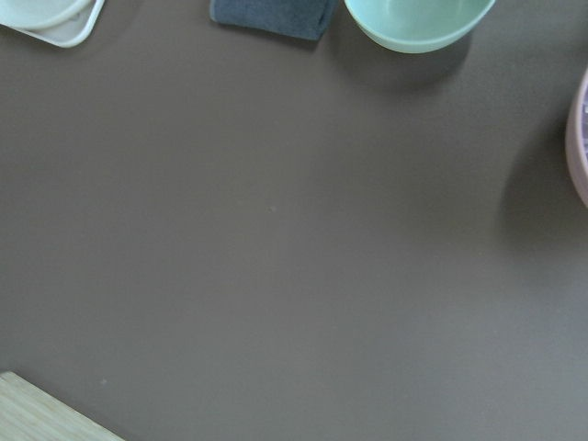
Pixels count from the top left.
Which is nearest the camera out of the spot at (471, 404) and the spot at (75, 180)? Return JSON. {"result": "spot at (471, 404)"}
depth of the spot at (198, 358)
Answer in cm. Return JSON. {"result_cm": 41.5}
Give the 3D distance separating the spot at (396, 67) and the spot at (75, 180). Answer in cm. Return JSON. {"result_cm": 35.7}
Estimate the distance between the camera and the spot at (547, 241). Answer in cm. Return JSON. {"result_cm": 36.3}
